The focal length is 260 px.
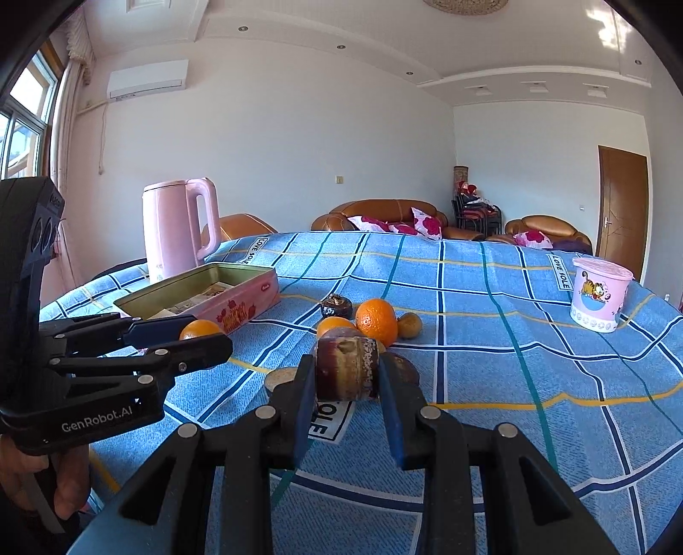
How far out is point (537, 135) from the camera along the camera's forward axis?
2.667 metres

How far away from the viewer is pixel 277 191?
2435 millimetres

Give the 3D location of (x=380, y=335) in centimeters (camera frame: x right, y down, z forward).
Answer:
(3.1, 3.6, 22.5)

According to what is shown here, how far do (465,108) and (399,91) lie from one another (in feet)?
4.946

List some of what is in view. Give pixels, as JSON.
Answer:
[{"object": "cartoon cup", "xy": [600, 294]}]

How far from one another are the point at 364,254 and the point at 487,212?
372.7 centimetres

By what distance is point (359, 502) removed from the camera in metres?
0.103

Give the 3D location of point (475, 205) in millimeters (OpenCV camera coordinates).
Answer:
(1975, -1342, 3453)

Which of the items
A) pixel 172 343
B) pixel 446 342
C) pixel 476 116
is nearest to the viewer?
pixel 172 343

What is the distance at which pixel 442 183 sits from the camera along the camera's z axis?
3.856 meters

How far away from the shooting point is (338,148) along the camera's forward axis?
8.814 ft

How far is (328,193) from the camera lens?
2.777 metres

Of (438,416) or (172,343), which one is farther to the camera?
(172,343)

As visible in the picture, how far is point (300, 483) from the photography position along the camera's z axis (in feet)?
0.376

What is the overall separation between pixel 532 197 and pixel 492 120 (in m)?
1.491

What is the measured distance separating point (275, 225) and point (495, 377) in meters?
2.599

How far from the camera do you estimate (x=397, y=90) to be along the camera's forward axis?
9.470ft

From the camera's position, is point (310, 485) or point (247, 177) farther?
point (247, 177)
